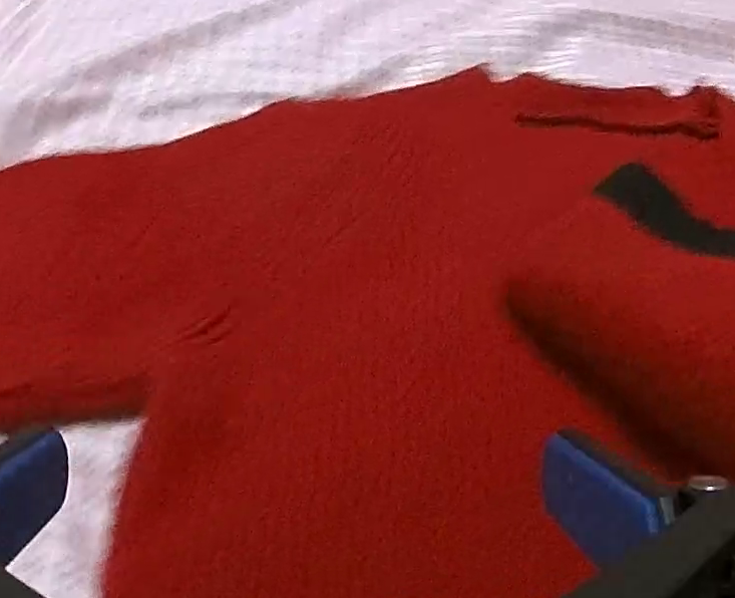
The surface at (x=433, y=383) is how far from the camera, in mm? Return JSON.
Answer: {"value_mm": 261}
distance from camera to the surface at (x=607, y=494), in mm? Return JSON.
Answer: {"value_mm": 113}
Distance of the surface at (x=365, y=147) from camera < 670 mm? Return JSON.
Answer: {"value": true}
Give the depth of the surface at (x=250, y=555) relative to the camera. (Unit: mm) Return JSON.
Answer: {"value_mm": 209}
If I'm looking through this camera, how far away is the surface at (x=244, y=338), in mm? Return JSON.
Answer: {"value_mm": 273}
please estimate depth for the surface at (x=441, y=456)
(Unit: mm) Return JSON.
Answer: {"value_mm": 240}
